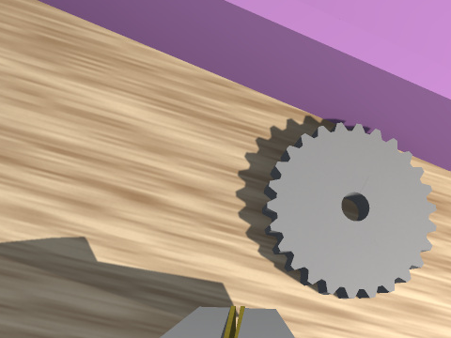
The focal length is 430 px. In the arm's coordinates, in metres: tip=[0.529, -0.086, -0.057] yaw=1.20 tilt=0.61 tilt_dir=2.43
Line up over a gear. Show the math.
Gear: pixel (324, 224)
Spot straight below the gripper: (234, 317)
Error right in the picture ≈ 0.020 m
Error up in the picture ≈ 0.023 m
Picture right, in the arm's axes = (cos(yaw), sin(yaw)) = (cos(1.20), sin(1.20)) = (0.362, 0.932)
Picture up, in the arm's axes = (-sin(yaw), cos(yaw)) = (-0.932, 0.362)
Move = error right * picture right + error up * picture up = 0.020 * (0.362, 0.932) + 0.023 * (-0.932, 0.362) = (-0.014, 0.027) m
Target = tip + move = (0.529, -0.086) + (-0.014, 0.027) = (0.515, -0.059) m
Distance to move = sqrt((-0.014)^2 + 0.027^2) = 0.030 m
Lined up to begin with (within 0.02 m)? 0.030 >= 0.02, so no
